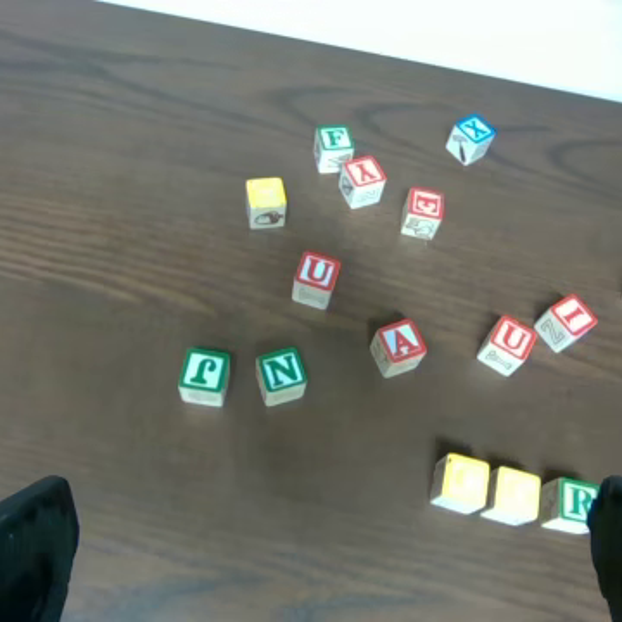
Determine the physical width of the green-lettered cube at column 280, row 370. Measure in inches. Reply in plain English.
The green-lettered cube at column 280, row 370 measures 1.3 in across.
